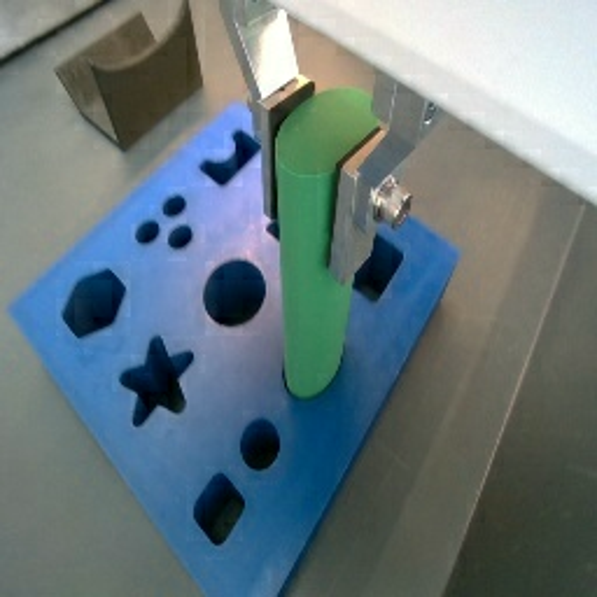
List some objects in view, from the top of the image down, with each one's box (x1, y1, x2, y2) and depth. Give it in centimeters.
- brown curved block: [56, 0, 203, 149], 36.4 cm
- blue shape sorter board: [12, 105, 457, 597], 21.6 cm

